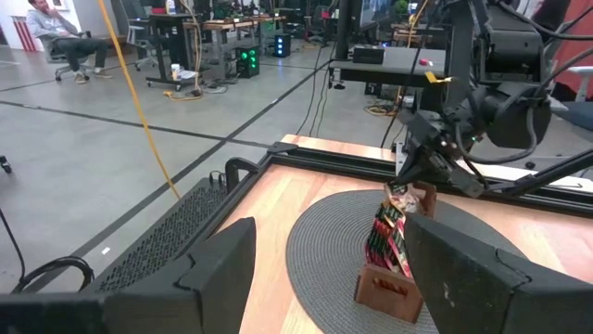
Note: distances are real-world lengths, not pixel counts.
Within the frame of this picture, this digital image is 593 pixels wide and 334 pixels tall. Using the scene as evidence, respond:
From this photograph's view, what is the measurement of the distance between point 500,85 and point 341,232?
30.6cm

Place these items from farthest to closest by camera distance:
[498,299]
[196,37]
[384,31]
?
1. [196,37]
2. [384,31]
3. [498,299]

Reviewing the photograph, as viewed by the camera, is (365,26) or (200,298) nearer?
(200,298)

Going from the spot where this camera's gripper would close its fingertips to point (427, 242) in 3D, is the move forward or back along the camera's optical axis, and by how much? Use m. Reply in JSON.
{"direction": "back", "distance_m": 0.023}

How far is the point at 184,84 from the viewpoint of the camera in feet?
13.878

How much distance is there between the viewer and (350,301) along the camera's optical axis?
0.383 meters

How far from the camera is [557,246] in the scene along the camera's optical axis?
48.6cm

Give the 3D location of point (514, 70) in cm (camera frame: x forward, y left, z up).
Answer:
(38.4, -27.9, 12.8)

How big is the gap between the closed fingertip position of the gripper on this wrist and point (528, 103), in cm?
35.8

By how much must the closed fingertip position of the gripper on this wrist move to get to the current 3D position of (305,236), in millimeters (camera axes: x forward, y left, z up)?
(377, 0, -88)

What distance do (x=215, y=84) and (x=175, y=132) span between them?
1.686 m

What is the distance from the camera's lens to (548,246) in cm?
48.6

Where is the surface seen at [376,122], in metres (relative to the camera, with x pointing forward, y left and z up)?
(3.297, -0.854, 0.527)

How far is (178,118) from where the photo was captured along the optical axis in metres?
3.275

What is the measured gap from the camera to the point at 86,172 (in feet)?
7.363

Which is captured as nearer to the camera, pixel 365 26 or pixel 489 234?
pixel 489 234

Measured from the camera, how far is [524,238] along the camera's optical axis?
1.640 ft

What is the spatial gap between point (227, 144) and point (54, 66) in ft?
14.181

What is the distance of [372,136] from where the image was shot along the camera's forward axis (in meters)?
2.939

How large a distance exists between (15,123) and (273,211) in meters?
3.761

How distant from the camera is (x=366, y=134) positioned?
298.3cm

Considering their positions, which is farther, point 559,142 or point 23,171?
point 559,142

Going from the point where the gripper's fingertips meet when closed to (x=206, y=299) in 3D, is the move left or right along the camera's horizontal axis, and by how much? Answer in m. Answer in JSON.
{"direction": "left", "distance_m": 0.030}

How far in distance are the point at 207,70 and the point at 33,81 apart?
2.405 meters

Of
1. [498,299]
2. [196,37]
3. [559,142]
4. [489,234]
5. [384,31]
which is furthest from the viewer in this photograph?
[196,37]

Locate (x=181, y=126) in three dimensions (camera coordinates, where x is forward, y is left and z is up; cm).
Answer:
(307.1, 120.7, 44.5)

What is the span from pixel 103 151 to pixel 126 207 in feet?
3.135
